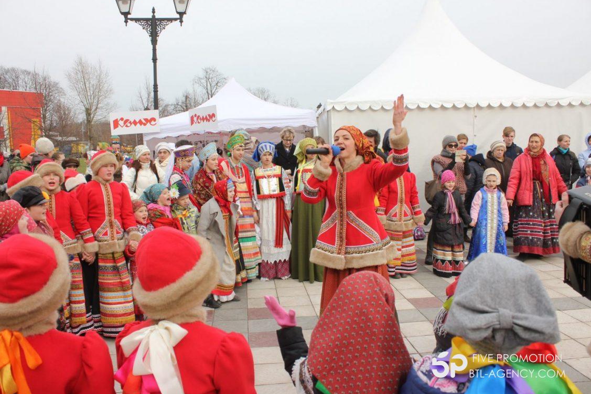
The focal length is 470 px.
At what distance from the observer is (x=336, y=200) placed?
377cm

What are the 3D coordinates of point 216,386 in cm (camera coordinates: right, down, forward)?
(-29, 70, 172)

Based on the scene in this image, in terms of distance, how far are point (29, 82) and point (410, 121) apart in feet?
111

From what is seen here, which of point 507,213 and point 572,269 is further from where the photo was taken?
point 507,213

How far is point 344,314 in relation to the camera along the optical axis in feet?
4.97

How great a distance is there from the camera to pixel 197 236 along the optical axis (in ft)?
6.45

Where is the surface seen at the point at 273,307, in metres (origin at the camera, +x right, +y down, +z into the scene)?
(-0.08, 0.43, 1.80)

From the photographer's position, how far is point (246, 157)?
294 inches

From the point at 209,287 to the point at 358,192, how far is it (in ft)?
6.88

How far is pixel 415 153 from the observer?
32.0 feet

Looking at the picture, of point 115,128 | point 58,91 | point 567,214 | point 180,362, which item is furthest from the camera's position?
point 58,91

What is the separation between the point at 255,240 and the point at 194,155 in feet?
5.52

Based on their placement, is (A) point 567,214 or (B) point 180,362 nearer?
(B) point 180,362

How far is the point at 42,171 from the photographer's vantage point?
4.33 meters

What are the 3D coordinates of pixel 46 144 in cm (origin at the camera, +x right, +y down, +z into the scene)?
(-403, -85, 753)

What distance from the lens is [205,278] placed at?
5.89 ft

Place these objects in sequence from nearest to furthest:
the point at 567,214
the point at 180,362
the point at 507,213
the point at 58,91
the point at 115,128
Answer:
the point at 180,362, the point at 567,214, the point at 507,213, the point at 115,128, the point at 58,91

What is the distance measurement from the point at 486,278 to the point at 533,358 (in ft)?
1.23

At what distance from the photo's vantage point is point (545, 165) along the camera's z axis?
23.6 ft

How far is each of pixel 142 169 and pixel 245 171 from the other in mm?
1636

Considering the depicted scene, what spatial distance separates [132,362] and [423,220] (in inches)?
222

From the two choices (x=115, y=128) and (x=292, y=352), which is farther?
(x=115, y=128)

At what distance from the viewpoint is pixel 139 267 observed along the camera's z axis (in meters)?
1.73
